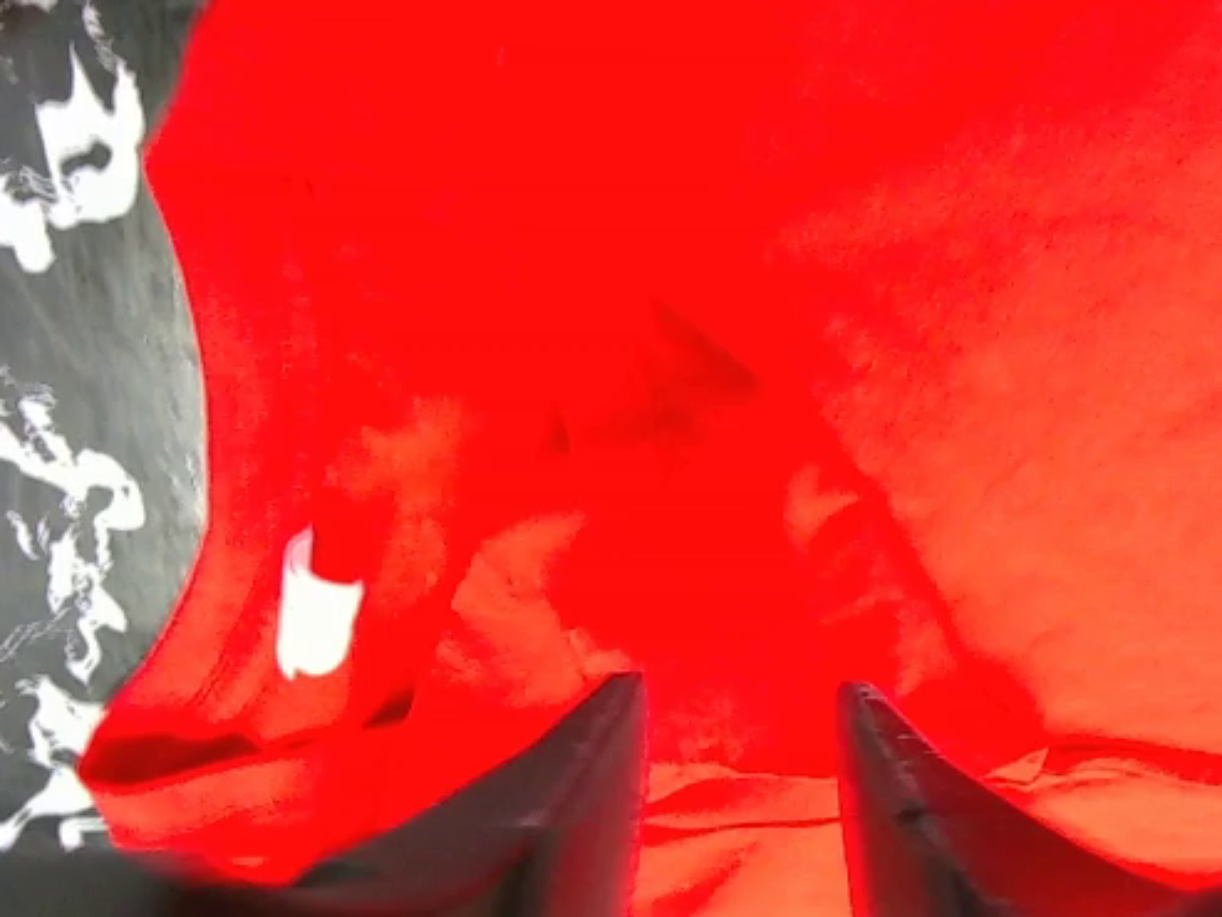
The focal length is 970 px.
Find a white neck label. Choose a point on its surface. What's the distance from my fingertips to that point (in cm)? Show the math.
Where the fingertips would meet: at (739, 694), depth ≈ 14.9 cm
White neck label: at (320, 605), depth ≈ 20.6 cm
Forward = object depth - fingertip depth = 20.6 - 14.9 = 5.7 cm
Right of the fingertips ≈ -9.0 cm
Down from the fingertips ≈ -1.1 cm
Total distance = √(forward² + right² + down²) = √(5.7² + (-9.0)² + (-1.1)²) = 10.7 cm
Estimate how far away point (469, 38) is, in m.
0.17
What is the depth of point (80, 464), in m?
0.20
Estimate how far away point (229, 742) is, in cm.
23.6
